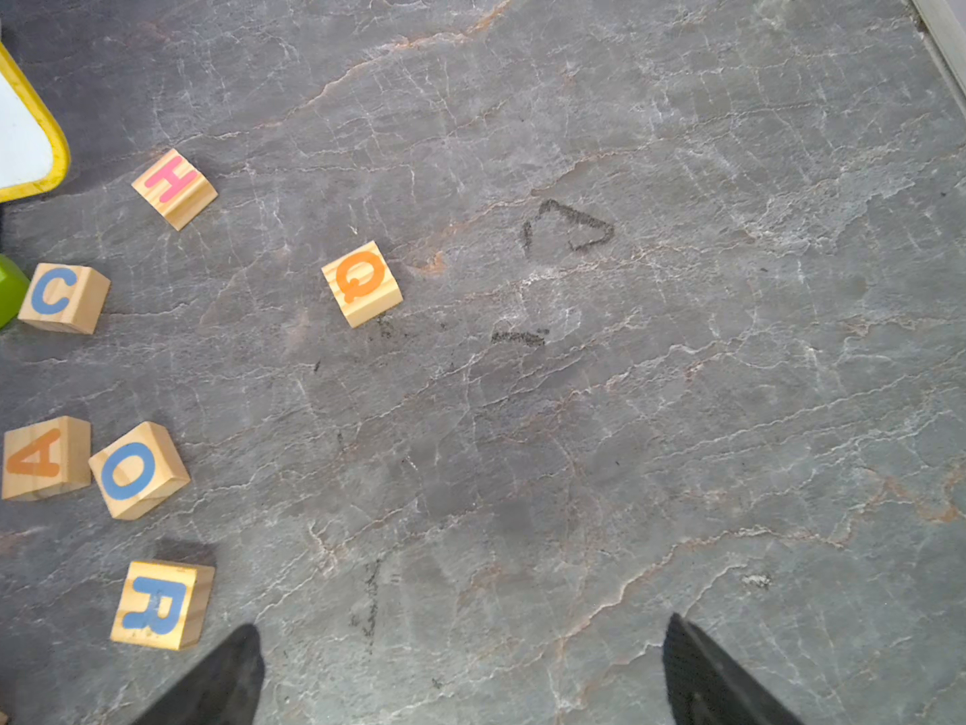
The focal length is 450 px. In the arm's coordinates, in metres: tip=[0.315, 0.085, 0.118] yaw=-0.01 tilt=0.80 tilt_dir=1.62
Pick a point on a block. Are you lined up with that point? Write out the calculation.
Block: pixel (46, 456)
Where the gripper would land, going straight down: (476, 608)
Offset right in the image ≈ -0.198 m
Offset up in the image ≈ 0.059 m
Image right, in the arm's axes = (cos(yaw), sin(yaw)) = (cos(-0.01), sin(-0.01)) = (1.000, -0.010)
Image up, in the arm's axes = (-sin(yaw), cos(yaw)) = (0.010, 1.000)
Move = offset right × image right + offset up × image up = -0.198 × (1.000, -0.010) + 0.059 × (0.010, 1.000) = (-0.197, 0.061) m
Goal = tip + move = (0.315, 0.085) + (-0.197, 0.061) = (0.118, 0.146) m
Length of the move = √((-0.197)² + 0.061²) = 0.206 m
Lined up (within 0.02 m)? 0.206 ≥ 0.02, so no
